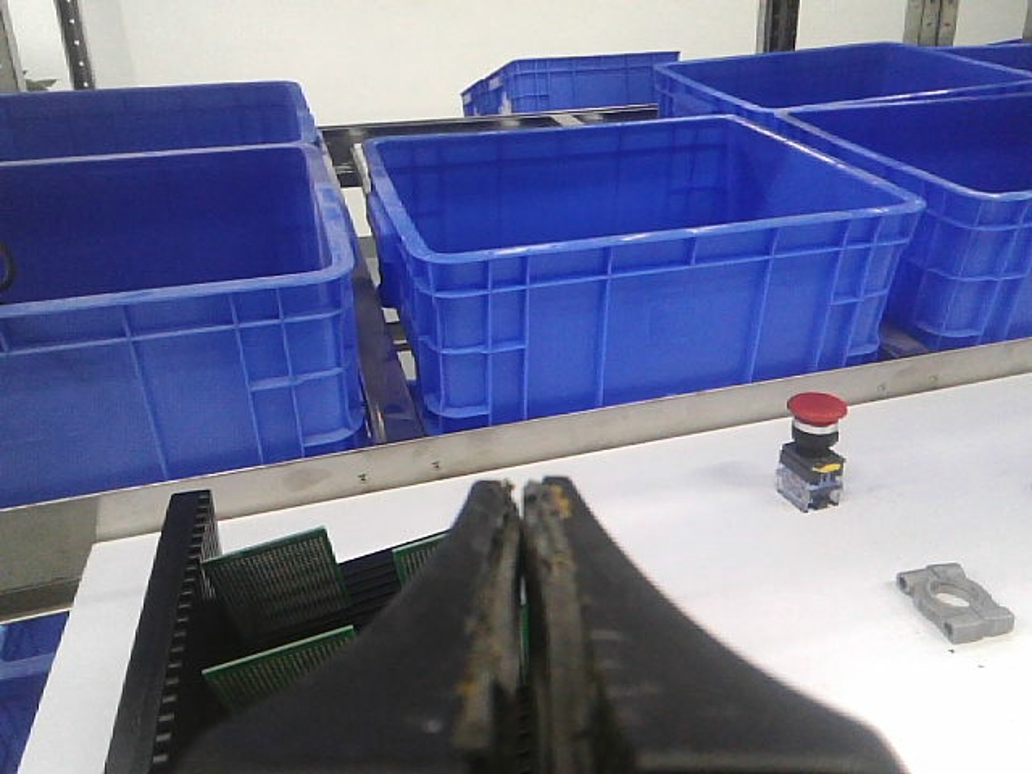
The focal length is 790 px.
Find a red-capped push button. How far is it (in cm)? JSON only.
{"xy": [818, 410], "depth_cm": 54.1}
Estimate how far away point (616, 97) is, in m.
1.86
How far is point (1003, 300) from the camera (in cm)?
73.0
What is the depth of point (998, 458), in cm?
61.6
